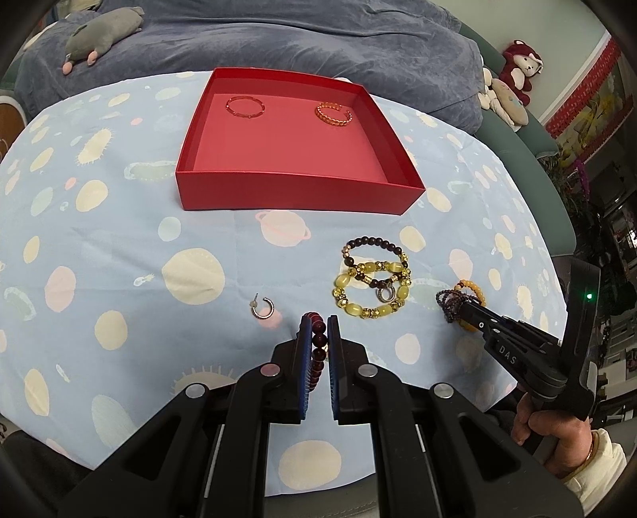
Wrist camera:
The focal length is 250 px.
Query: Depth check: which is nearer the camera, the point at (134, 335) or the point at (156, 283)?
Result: the point at (134, 335)
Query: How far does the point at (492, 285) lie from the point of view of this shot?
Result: 11.2 in
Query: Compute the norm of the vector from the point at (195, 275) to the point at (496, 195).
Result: 22.2 in
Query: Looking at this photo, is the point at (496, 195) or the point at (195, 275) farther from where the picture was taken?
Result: the point at (496, 195)
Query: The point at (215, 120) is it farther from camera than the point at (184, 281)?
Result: yes
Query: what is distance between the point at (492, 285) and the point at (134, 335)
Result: 16.4 in
